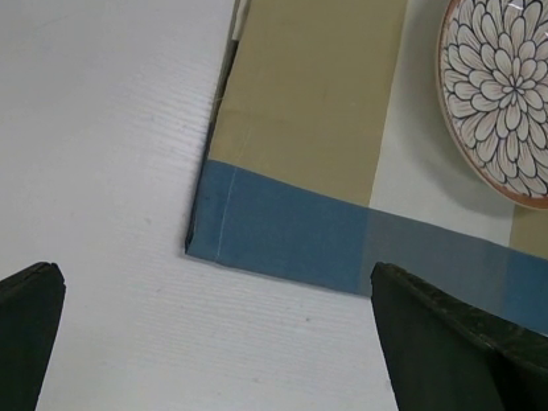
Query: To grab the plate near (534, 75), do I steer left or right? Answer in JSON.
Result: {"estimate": "right"}
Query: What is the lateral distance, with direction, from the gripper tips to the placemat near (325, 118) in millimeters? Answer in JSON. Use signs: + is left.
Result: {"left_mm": -72}
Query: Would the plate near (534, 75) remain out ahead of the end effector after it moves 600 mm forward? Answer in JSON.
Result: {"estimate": false}
